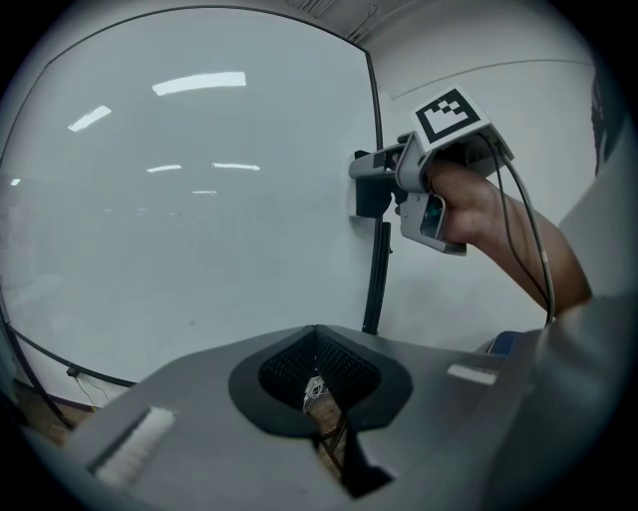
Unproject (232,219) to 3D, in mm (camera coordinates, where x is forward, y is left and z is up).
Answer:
(176, 108, 45)

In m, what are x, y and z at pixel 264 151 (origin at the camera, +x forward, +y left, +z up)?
(0.180, 0.073, 0.143)

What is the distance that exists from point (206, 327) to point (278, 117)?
327mm

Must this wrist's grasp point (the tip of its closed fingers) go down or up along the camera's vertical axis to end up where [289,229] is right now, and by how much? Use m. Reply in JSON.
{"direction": "up", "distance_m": 0.089}

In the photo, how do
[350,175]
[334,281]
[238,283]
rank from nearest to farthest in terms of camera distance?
[238,283] < [350,175] < [334,281]

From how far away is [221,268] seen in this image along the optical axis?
0.578ft

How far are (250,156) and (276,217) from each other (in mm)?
92

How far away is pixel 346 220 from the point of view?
0.253 metres

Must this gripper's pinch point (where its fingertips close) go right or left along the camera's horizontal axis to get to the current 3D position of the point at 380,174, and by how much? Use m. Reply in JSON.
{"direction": "right", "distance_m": 0.071}

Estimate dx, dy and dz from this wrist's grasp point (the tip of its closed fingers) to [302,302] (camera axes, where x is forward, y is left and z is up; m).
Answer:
(0.124, 0.031, -0.025)

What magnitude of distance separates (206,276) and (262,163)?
169 millimetres

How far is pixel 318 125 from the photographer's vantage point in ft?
0.682

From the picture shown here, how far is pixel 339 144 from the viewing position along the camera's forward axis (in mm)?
229

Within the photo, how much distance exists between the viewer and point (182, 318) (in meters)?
0.155

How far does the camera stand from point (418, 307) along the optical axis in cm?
70.5

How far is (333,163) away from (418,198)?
157mm

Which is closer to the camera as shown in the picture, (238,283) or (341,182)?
(238,283)

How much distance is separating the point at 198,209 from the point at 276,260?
0.123 meters

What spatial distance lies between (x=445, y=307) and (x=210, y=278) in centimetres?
91.6

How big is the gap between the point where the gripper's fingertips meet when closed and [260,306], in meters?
0.132

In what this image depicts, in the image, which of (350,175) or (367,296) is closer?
(350,175)

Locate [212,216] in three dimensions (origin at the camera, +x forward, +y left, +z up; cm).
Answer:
(16.4, 13.1, 4.7)

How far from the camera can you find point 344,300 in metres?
0.272

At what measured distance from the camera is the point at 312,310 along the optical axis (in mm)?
243

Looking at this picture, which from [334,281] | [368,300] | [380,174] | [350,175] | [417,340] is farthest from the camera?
[417,340]

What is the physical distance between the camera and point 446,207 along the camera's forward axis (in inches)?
4.37

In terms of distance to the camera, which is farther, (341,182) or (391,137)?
(391,137)
